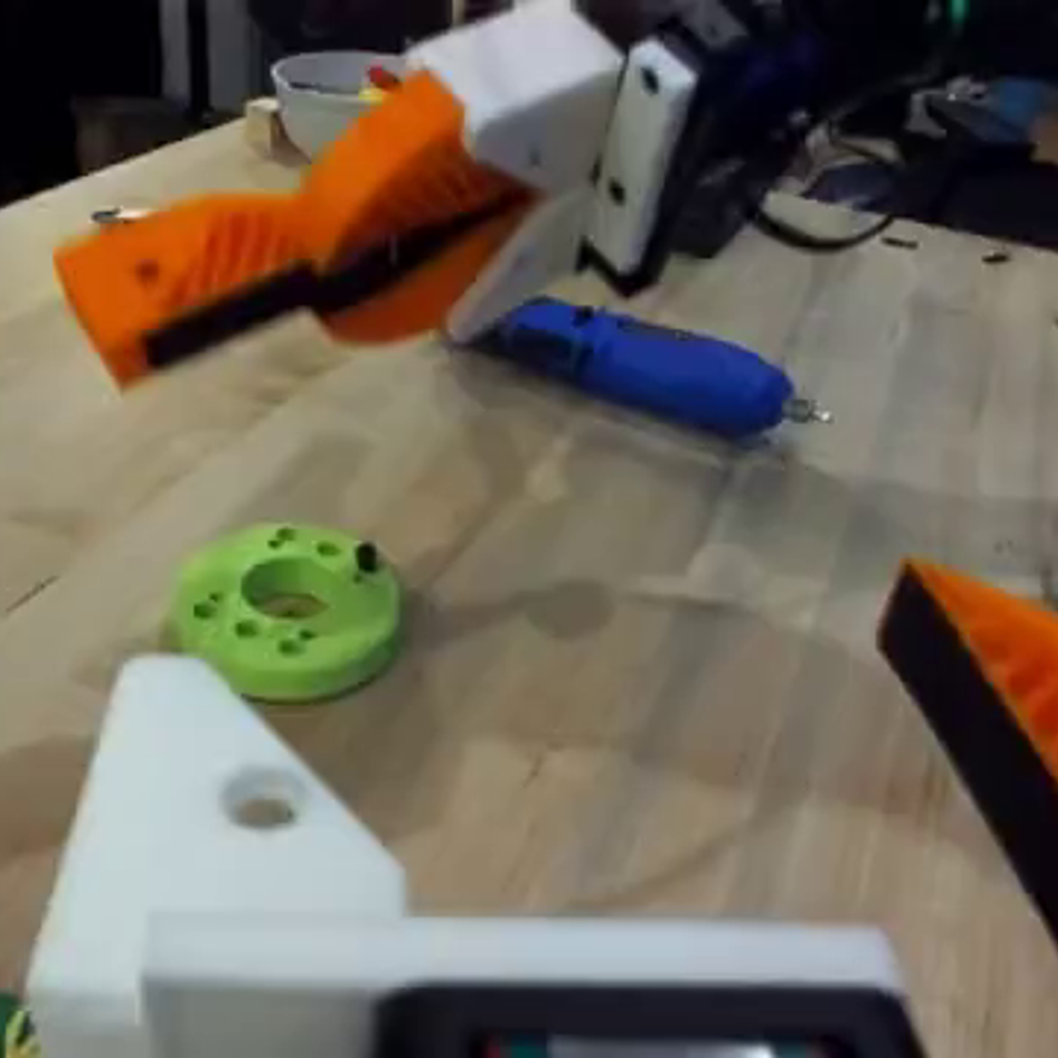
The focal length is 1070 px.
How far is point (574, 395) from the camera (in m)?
0.598
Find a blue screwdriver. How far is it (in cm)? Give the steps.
Pixel: (642, 362)
Endpoints: (628, 408), (655, 324)
Size in the image = sqrt((655 - 628)^2 + (408 - 324)^2) = 88 px
True size: about 4.6 cm
Distance from the camera = focal length * true size / size in the image = 1070 * 4.6 / 88 = 55.9 cm
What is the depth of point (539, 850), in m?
0.348
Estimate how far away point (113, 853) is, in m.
0.123
